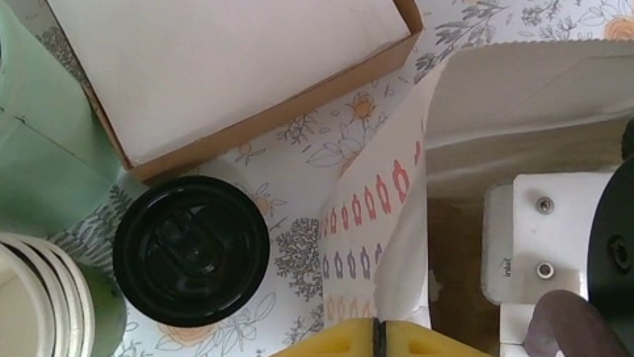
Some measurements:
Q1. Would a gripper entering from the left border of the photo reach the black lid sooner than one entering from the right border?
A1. yes

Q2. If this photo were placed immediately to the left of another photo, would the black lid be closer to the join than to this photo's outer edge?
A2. no

